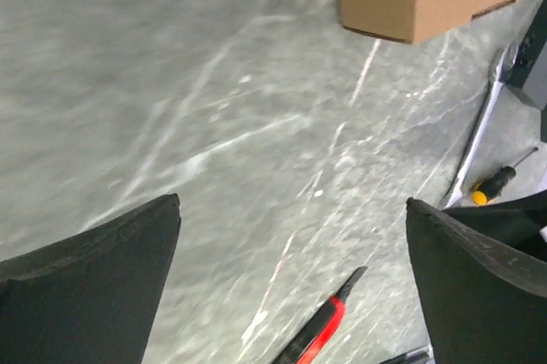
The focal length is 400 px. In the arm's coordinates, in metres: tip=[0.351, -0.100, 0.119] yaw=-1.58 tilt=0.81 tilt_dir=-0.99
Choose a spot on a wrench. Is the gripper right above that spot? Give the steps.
Wrench: at (479, 133)
Spot straight below the gripper: (170, 120)
Offset right in the picture ~ 0.362 m
Offset up in the picture ~ -0.103 m
Picture right, in the arm's axes = (cos(yaw), sin(yaw)) = (cos(-1.58), sin(-1.58)) = (-0.009, -1.000)
Picture up, in the arm's axes = (-sin(yaw), cos(yaw)) = (1.000, -0.009)
Move = offset right * picture right + offset up * picture up = 0.362 * (-0.009, -1.000) + (-0.103) * (1.000, -0.009) = (-0.106, -0.361) m
Target = tip + move = (0.351, -0.100) + (-0.106, -0.361) = (0.245, -0.461) m
Length of the move = sqrt((-0.106)**2 + (-0.361)**2) = 0.376 m
Lined up (within 0.02 m)? 0.376 >= 0.02, so no
